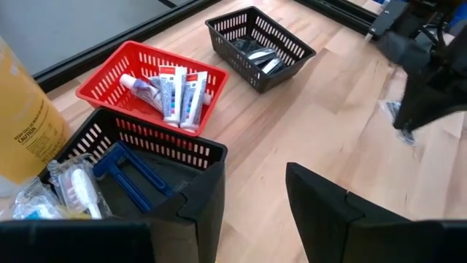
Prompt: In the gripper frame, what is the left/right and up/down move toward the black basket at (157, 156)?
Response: 10.9 cm left / 7.3 cm down

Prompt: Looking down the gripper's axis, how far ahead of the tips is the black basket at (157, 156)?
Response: around 17.2 cm

